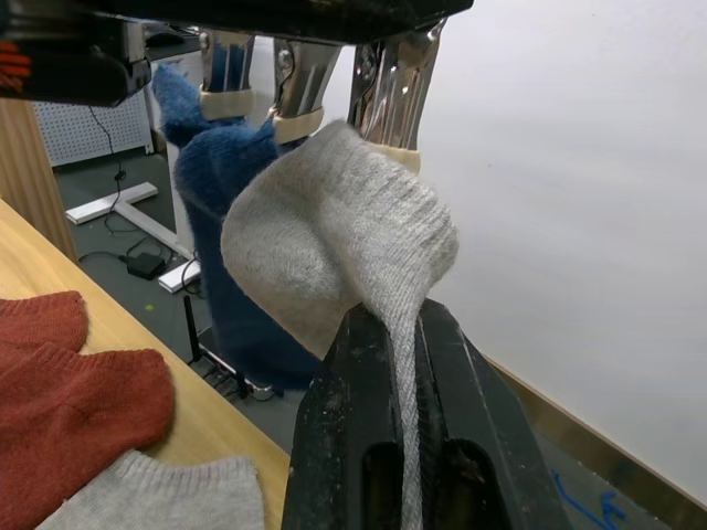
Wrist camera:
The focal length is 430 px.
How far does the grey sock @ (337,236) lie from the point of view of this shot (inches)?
About 3.4 in
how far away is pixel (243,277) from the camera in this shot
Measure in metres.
About 0.105 m
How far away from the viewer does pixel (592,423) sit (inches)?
About 35.1 in
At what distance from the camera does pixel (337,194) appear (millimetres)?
About 89 mm
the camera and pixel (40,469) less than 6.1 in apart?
No
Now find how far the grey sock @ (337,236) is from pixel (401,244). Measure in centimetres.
About 1.5 cm
